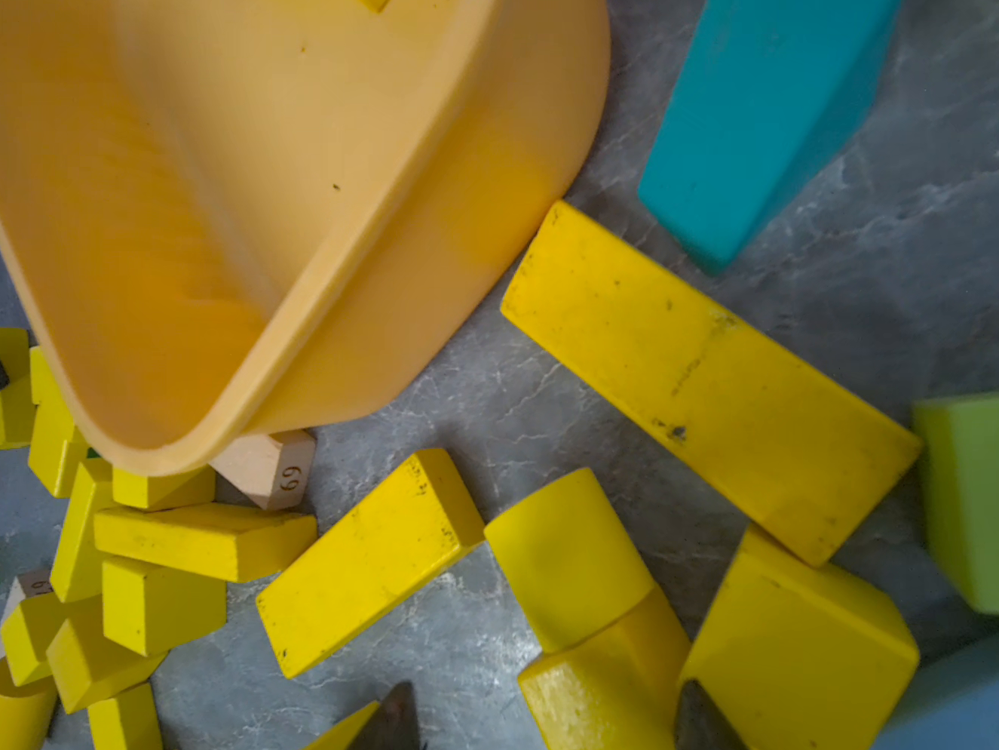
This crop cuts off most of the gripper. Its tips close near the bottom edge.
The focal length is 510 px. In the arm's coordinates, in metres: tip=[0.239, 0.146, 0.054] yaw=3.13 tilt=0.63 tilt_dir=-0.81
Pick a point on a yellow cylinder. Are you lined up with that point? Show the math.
Yellow cylinder: pixel (565, 557)
Spot straight below the gripper: (572, 683)
Offset right in the image ≈ -0.003 m
Offset up in the image ≈ 0.024 m
Image right, in the arm's axes = (cos(yaw), sin(yaw)) = (cos(3.13), sin(3.13)) = (-1.000, 0.012)
Image up, in the arm's axes = (-sin(yaw), cos(yaw)) = (-0.012, -1.000)
Move = offset right × image right + offset up × image up = -0.003 × (-1.000, 0.012) + 0.024 × (-0.012, -1.000) = (0.003, -0.024) m
Target = tip + move = (0.239, 0.146) + (0.003, -0.024) = (0.242, 0.122) m
Length of the move = √(0.003² + (-0.024)²) = 0.024 m
Lined up (within 0.02 m)? 0.024 ≥ 0.02, so no
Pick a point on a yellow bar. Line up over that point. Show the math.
Yellow bar: pixel (598, 730)
Spot straight below the gripper: (572, 683)
Offset right in the image ≈ 0.006 m
Offset up in the image ≈ -0.008 m
Image right, in the arm's axes = (cos(yaw), sin(yaw)) = (cos(3.13), sin(3.13)) = (-1.000, 0.012)
Image up, in the arm's axes = (-sin(yaw), cos(yaw)) = (-0.012, -1.000)
Move = offset right × image right + offset up × image up = 0.006 × (-1.000, 0.012) + (-0.008) × (-0.012, -1.000) = (-0.006, 0.008) m
Target = tip + move = (0.239, 0.146) + (-0.006, 0.008) = (0.233, 0.154) m
Length of the move = √((-0.006)² + 0.008²) = 0.010 m
Lined up before moving (within 0.02 m)? 0.010 < 0.02, so yes
